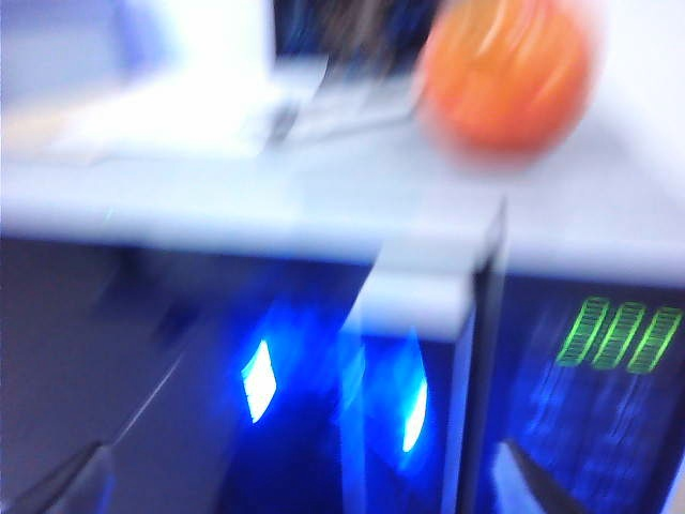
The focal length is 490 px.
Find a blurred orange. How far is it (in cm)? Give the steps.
Location: (503, 70)
Opposite edges: (419, 81), (592, 81)
Size in pixels = 592 − 419 = 173 px
Real size ≈ 7.0 cm
Distance from the camera = focal length × real size ÷ size in pixels = 490 × 7.0 ÷ 173 = 19.8 cm
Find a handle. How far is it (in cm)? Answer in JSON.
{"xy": [412, 321], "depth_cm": 15.5}
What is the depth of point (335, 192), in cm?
22.0
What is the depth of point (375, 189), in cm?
22.1
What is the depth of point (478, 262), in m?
0.16
